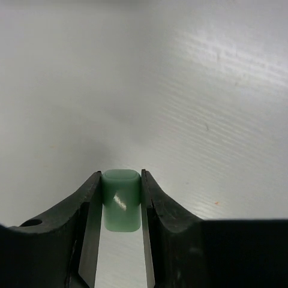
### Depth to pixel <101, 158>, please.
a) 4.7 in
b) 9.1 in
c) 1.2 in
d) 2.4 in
b) 9.1 in

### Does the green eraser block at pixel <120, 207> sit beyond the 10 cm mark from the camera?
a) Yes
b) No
a) Yes

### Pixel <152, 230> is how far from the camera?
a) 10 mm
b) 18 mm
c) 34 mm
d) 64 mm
d) 64 mm

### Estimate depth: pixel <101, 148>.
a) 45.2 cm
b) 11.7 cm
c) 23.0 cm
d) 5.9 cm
c) 23.0 cm

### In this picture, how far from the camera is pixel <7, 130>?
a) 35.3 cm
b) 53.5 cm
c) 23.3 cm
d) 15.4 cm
c) 23.3 cm

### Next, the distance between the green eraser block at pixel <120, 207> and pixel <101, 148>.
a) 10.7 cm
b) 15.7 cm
a) 10.7 cm

